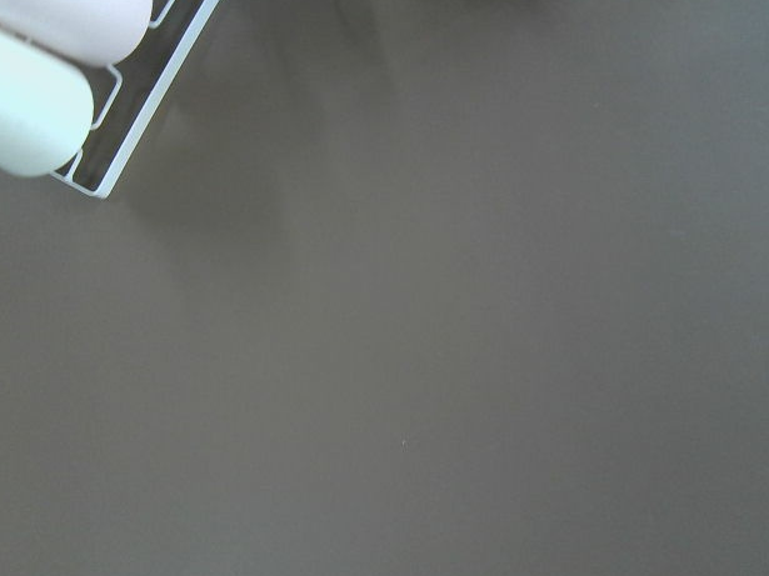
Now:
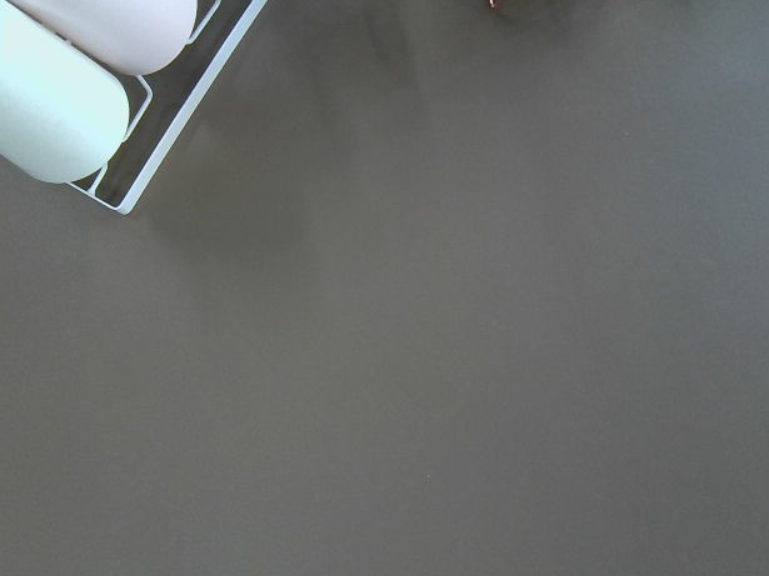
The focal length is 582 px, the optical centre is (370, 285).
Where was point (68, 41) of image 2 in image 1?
[27, 41]
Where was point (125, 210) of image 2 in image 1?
[103, 194]
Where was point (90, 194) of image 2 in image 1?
[68, 180]
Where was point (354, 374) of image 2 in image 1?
[327, 350]
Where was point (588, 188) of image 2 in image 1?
[554, 163]
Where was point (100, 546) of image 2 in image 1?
[96, 511]
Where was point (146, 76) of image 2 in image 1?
[115, 64]
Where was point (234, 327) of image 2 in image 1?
[212, 307]
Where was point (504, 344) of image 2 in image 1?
[470, 319]
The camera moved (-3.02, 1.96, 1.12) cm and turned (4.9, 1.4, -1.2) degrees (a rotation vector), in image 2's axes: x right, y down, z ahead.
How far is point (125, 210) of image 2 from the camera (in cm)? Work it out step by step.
Match in image 1: (103, 194)
Lens distortion: small
Corrected for the turn = (103, 194) rotated by (-4.9, -1.4, 1.2) degrees = (90, 238)
Shift in x = 90 - 125 = -35 px
Pixels from centre = 90 - 370 = -280 px
Depth = (focal length * move right - pixels from centre * move ahead) / shift = (582 * (-3.02) - (-280) * 1.12) / (-35) = (-1757.64 - (-313.6)) / (-35) = -1444.04 / (-35) = 41.3 cm
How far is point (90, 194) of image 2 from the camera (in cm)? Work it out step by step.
Match in image 1: (68, 180)
Lens distortion: small
Corrected for the turn = (68, 180) rotated by (-4.9, -1.4, 1.2) degrees = (55, 223)
Shift in x = 55 - 90 = -35 px
Pixels from centre = 55 - 370 = -315 px
Depth = (focal length * move right - pixels from centre * move ahead) / shift = (582 * (-3.02) - (-315) * 1.12) / (-35) = (-1757.64 - (-352.8)) / (-35) = -1404.84 / (-35) = 40.1 cm
